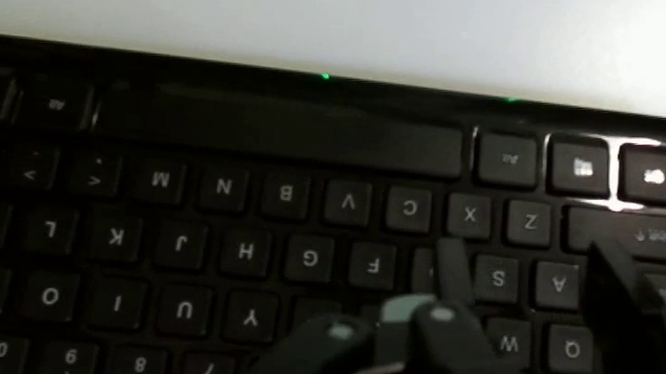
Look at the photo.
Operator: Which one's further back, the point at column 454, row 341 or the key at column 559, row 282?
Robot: key at column 559, row 282
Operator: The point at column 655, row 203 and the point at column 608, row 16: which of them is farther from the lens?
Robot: point at column 608, row 16
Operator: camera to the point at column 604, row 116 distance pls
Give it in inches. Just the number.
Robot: 8.7
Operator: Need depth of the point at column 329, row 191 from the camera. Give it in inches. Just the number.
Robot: 8.2
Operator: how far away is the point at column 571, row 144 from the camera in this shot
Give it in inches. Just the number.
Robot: 8.4
